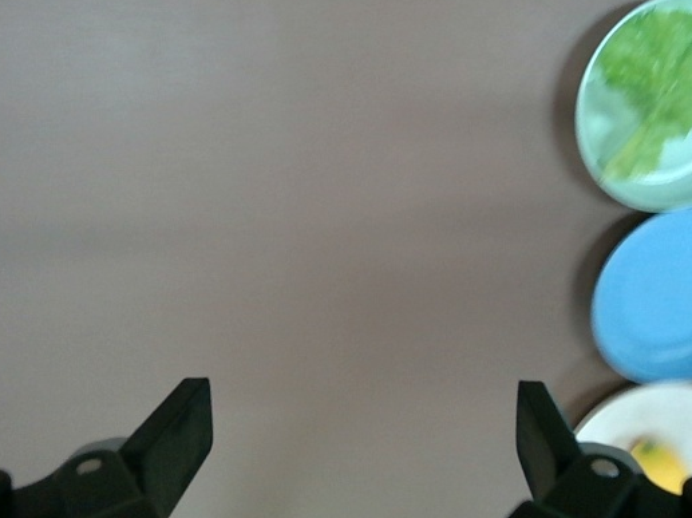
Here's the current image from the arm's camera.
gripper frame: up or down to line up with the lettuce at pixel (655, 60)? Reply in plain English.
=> For pointing at the lettuce at pixel (655, 60), the required vertical shift in the tool frame is up.
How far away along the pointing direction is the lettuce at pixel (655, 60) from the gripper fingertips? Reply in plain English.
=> Along the gripper's pointing direction, the lettuce at pixel (655, 60) lies ahead of the fingertips by 32 centimetres.
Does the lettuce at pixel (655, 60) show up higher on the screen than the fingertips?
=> Yes.
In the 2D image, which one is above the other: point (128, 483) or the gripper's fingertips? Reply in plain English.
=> In the 2D image, the gripper's fingertips are above point (128, 483).
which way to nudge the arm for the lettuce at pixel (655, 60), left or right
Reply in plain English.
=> Horizontally, the lettuce at pixel (655, 60) is offset from the gripper to the right.
